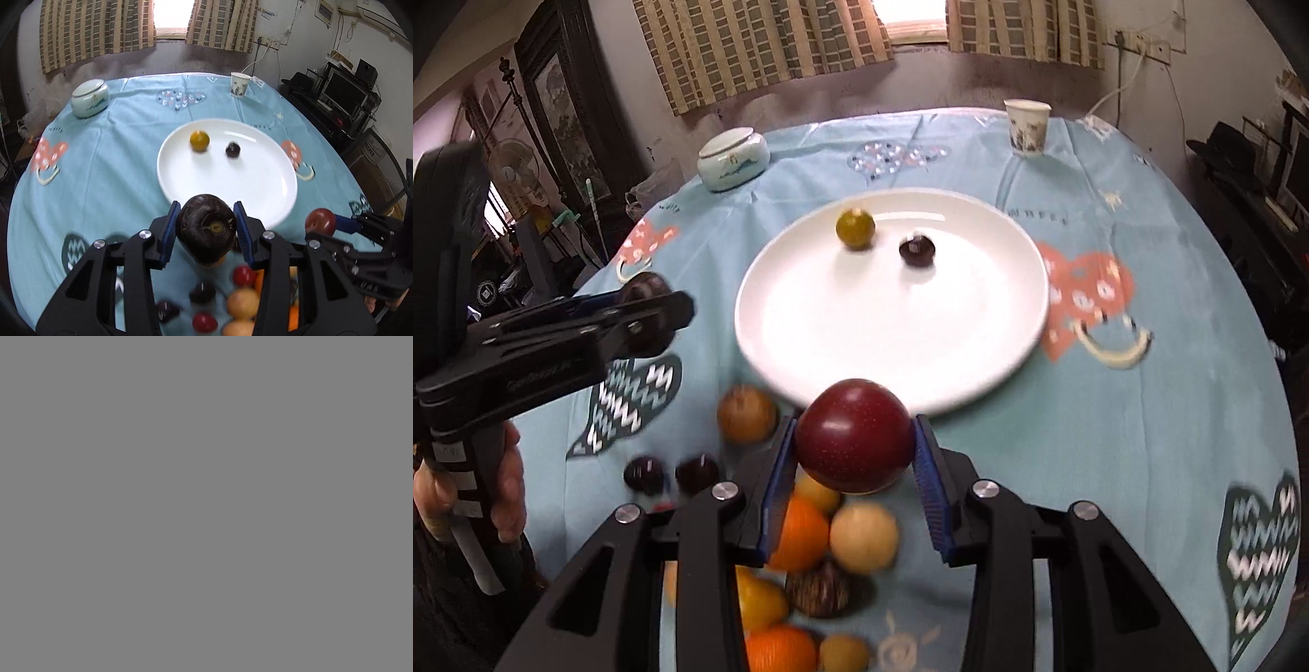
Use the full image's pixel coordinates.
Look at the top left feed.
Euclidean the bench located at x=116, y=160–the small dark fruit located at x=233, y=149 = 23.3 cm
the small yellow-orange fruit located at x=199, y=141 / the white plate located at x=232, y=186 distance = 10.2 cm
the small yellow-orange fruit located at x=199, y=141 depth value = 29.4 cm
the small yellow-orange fruit located at x=199, y=141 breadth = 3.8 cm
